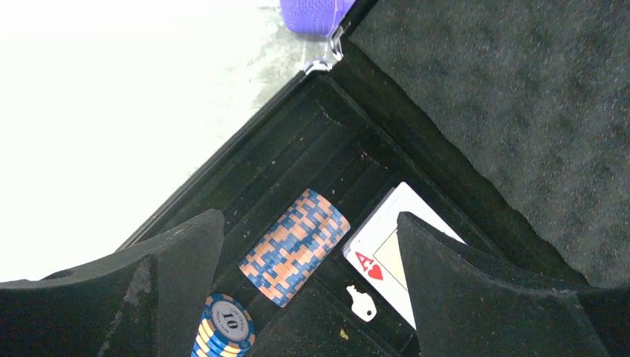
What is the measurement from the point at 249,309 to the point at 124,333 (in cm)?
15.1

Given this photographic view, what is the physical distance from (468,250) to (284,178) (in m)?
0.156

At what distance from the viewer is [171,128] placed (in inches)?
8.95

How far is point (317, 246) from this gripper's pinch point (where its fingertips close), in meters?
0.054

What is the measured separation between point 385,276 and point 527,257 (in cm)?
10.9

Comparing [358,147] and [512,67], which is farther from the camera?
[358,147]

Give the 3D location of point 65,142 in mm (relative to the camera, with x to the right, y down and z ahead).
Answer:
(-169, -23, 211)

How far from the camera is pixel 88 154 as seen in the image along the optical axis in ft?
0.700

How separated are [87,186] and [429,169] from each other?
233 mm

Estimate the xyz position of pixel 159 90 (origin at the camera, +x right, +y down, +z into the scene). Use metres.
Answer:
(-0.115, -0.061, 0.227)

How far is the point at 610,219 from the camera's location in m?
0.204

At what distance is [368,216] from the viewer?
22.9 centimetres

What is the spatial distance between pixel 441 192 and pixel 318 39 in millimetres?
153

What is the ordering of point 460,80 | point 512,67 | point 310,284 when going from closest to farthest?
point 512,67 → point 460,80 → point 310,284

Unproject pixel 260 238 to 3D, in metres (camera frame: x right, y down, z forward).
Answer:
(-0.040, 0.041, 0.216)

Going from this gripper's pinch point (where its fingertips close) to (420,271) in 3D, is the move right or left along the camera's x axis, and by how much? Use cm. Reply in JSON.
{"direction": "right", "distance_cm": 4.1}

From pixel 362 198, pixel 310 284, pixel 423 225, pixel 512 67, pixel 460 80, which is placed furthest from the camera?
pixel 362 198

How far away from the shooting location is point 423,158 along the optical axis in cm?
22.7

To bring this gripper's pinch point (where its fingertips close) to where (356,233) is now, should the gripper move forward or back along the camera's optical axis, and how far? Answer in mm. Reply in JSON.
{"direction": "forward", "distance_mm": 77}

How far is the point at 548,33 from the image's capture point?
158mm

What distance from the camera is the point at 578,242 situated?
0.743 feet

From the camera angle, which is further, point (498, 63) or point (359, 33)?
point (359, 33)

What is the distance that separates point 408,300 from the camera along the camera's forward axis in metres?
0.228

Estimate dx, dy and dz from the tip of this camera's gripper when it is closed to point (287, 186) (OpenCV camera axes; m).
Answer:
(-0.019, -0.012, 0.084)

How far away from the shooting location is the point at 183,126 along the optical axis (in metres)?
0.229

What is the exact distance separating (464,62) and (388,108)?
0.054 m

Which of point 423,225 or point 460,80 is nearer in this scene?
point 423,225
